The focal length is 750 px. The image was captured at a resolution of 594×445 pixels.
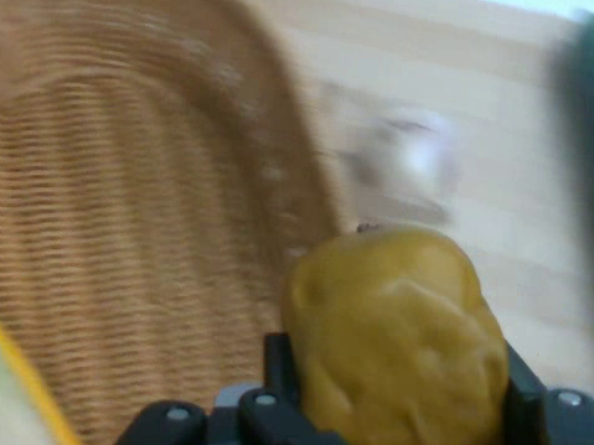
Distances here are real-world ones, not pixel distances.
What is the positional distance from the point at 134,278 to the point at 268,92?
11.8cm

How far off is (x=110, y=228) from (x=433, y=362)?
0.27 m

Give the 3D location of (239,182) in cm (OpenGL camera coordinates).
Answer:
(-3.0, 2.1, -39.4)

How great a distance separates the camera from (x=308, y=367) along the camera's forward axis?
16.2 centimetres

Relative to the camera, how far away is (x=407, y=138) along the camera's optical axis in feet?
1.32

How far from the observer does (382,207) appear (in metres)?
0.40

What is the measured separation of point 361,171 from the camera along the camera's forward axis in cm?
40.0

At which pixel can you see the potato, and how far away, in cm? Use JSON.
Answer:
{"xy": [399, 348], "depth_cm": 15.7}

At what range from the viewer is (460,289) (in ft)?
0.55

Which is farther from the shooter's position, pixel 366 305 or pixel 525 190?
pixel 525 190

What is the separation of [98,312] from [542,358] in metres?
0.22

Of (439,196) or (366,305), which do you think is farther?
(439,196)

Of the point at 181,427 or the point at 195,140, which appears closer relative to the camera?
the point at 181,427

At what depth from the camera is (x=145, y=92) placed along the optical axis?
40.8 centimetres

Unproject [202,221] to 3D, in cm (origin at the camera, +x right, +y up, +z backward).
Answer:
(-4.9, 0.1, -39.1)

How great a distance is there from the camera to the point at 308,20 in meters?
0.42

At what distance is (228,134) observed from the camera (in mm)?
399

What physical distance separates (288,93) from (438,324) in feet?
0.77
